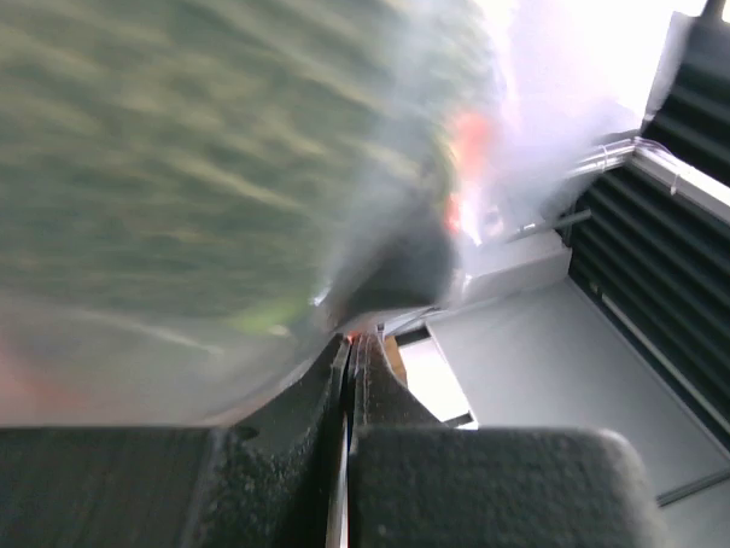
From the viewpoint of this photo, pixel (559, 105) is 0.81 m away.
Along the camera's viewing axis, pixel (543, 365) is 3.42 m out.
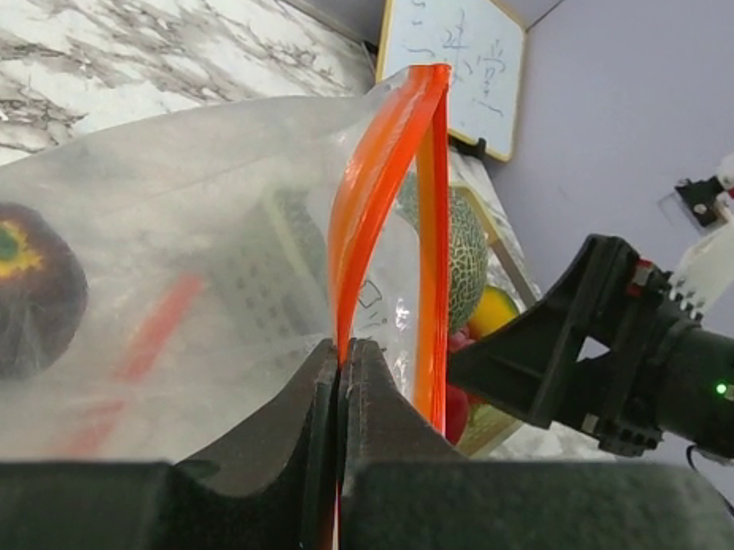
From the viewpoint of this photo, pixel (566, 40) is 0.89 m away.
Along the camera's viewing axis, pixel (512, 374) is 0.33 m out.
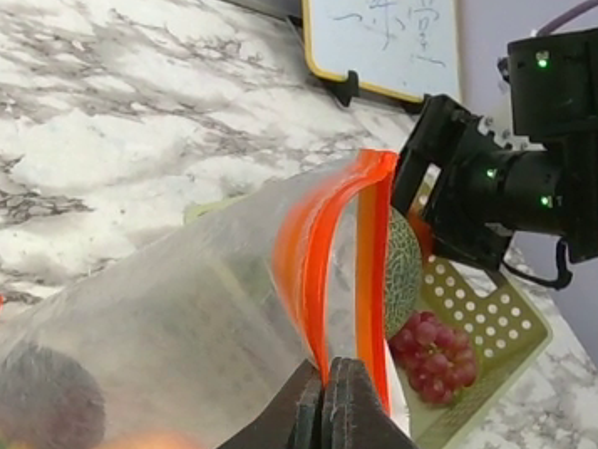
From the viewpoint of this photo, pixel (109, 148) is 0.52 m away.
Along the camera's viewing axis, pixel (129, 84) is 0.59 m out.
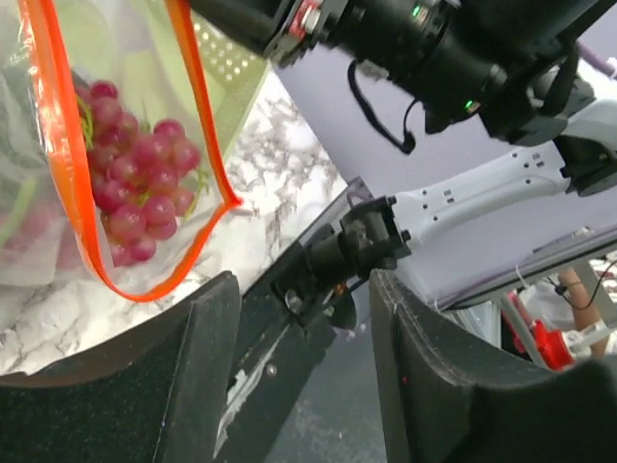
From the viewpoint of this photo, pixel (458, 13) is 0.24 m away.
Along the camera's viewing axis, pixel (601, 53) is 0.65 m out.
